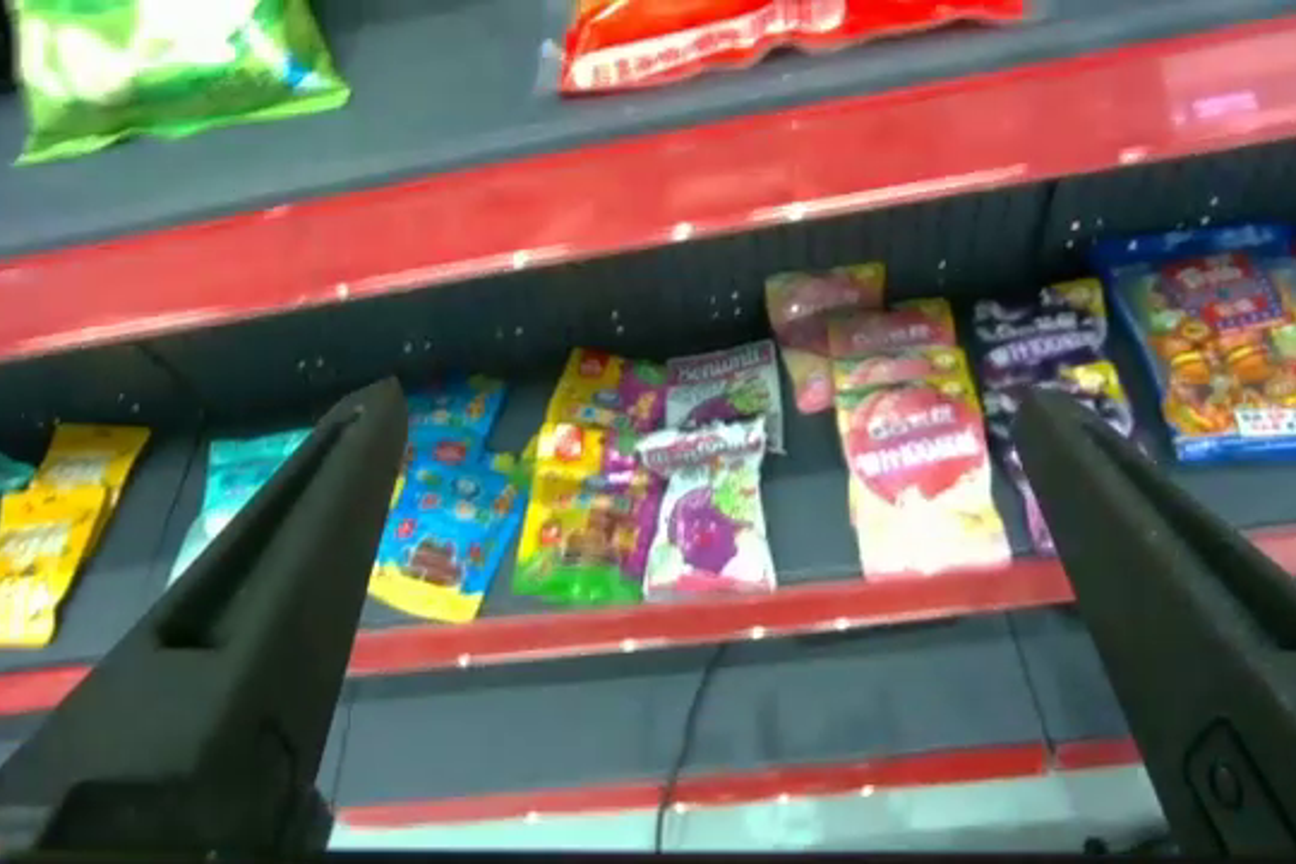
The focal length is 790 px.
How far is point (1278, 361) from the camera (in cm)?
61.8
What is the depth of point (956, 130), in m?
0.284
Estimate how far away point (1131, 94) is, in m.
0.274
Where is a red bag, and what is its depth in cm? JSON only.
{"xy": [644, 44], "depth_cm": 30.5}
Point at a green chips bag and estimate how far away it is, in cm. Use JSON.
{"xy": [138, 68], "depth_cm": 33.8}
